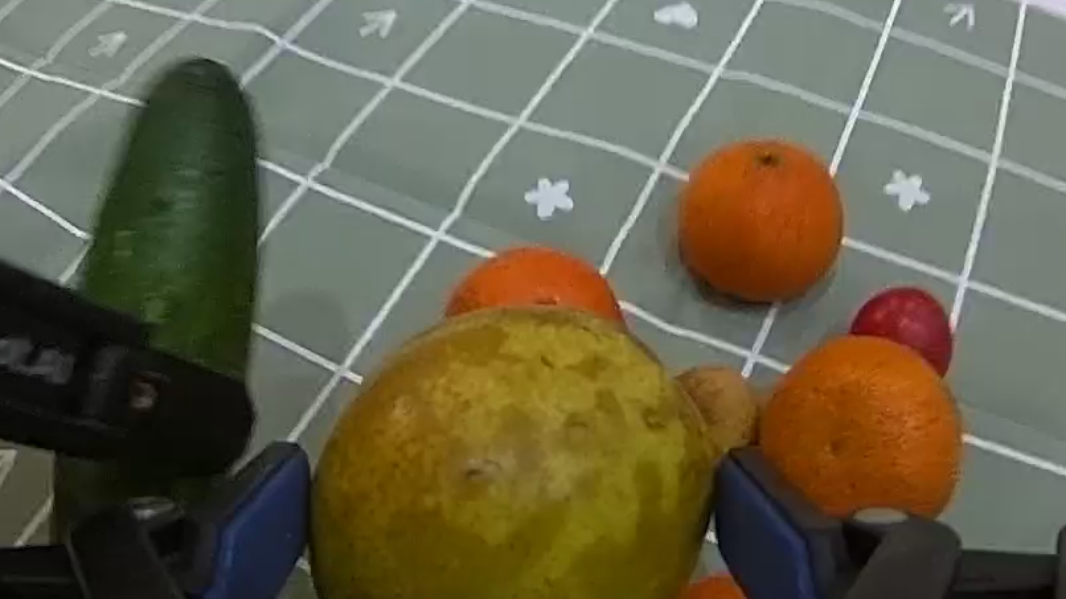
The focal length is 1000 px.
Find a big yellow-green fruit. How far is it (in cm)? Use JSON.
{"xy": [512, 485], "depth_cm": 11.5}
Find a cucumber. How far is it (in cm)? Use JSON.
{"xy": [173, 247], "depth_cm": 17.5}
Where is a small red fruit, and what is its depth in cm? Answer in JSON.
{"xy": [901, 314], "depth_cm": 22.6}
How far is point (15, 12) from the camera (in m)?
0.38
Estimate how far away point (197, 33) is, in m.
0.35
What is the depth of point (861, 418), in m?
0.19
